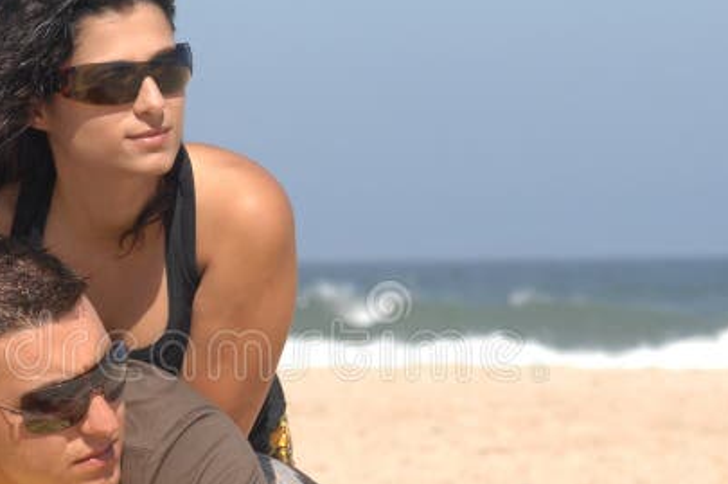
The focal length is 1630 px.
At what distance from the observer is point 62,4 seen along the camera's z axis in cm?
379

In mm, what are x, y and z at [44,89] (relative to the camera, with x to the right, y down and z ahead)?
(-747, -357, 3804)

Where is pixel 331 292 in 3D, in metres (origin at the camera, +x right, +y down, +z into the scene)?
(-0.73, 1.13, 36.76)

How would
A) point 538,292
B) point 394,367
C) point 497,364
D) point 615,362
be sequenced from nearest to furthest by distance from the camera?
point 394,367, point 497,364, point 615,362, point 538,292

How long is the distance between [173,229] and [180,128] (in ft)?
0.79

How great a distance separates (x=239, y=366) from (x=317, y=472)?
201 inches

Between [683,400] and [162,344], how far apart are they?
8.54 m

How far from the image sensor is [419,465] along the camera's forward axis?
8953 millimetres

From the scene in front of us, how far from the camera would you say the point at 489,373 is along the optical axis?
15424mm

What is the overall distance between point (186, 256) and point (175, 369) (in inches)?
10.8

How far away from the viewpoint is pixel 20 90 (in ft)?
12.5

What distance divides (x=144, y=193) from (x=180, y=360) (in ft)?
1.35

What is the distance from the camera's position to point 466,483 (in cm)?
841

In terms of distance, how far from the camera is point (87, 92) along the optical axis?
148 inches

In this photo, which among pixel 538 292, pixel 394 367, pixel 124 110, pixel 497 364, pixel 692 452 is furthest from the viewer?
pixel 538 292

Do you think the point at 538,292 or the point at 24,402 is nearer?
the point at 24,402

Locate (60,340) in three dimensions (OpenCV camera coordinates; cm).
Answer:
(-59, 19, 317)

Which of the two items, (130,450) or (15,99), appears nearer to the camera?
(130,450)

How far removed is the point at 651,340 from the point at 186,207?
23.4 meters

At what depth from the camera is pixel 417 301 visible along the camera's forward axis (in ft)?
109

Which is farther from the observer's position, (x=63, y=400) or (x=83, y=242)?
(x=83, y=242)

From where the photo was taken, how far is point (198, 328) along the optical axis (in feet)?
12.9

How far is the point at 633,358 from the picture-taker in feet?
80.8
